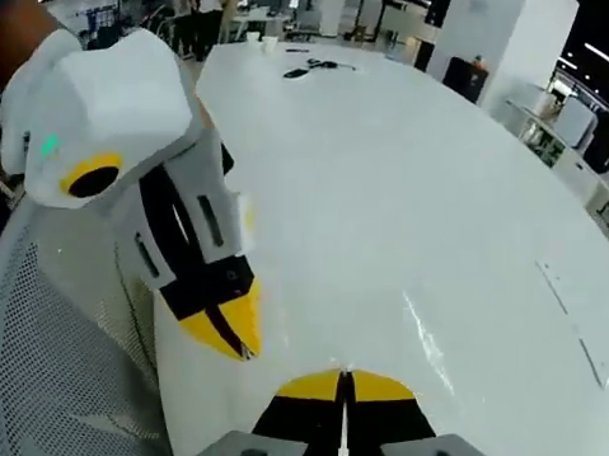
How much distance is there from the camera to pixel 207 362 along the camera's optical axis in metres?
0.214

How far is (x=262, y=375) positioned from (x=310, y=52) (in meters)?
1.366

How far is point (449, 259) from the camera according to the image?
32.7 centimetres

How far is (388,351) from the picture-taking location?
0.238m

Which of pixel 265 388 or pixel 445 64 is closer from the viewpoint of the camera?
pixel 265 388

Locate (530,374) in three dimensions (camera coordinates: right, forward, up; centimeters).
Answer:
(28.0, 20.9, -18.7)

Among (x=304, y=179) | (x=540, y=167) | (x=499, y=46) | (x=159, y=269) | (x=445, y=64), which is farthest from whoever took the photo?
(x=445, y=64)

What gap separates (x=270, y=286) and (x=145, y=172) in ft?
0.620

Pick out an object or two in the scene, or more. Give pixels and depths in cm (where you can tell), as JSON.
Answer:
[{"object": "white table", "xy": [444, 170], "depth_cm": 48.7}, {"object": "clear plastic zip bag", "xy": [533, 321]}, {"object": "white mesh chair", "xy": [50, 399]}]

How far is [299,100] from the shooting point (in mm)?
627

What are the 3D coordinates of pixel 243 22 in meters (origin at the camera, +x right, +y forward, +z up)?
(-1.191, 3.512, 3.508)

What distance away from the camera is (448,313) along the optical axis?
27.1cm

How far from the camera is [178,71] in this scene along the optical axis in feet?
0.306

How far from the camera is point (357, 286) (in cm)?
28.8

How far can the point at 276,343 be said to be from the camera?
0.236 metres

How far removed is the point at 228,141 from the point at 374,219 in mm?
297

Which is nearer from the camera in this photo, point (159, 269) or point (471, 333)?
point (159, 269)

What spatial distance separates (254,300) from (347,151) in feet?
1.271
